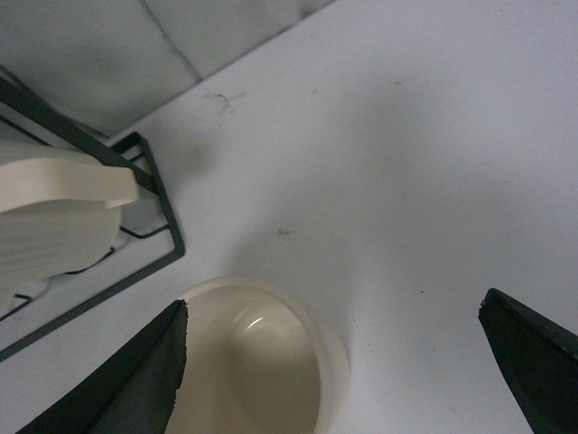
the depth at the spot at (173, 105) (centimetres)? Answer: 35cm
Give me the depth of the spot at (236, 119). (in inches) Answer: 13in
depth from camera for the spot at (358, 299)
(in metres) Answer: 0.24m
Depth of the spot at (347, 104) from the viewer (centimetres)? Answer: 29cm
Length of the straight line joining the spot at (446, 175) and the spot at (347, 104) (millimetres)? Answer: 98mm
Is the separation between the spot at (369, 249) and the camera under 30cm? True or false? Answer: true
